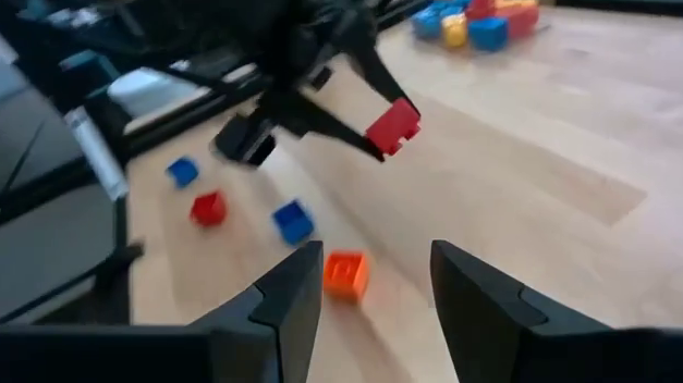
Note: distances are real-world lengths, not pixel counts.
How far is the point at 353,28 from the point at 294,217? Reply in plain English.
A straight line from the point at 353,28 to the point at 294,217 would be 0.186 meters long.
I want to know how far the point at 294,217 is from the camera. Reply in plain English.
The point at 294,217 appears at a camera distance of 0.350 meters.
Given the point at 353,28 and the point at 630,185, return the one closer to the camera. Reply in plain English.
Of the point at 353,28 and the point at 630,185, the shallower in depth is the point at 353,28.
Depth reading at the point at 284,299? Reply in plain English.
The point at 284,299 appears at a camera distance of 0.068 meters.
Estimate, in the real 3D scene, the distance from the point at 284,299 to the point at 586,267. Reply in plain English.
The point at 284,299 and the point at 586,267 sit about 0.260 meters from each other.
The point at 443,81: less than 0.7 meters from camera? Reply YES or NO.
YES
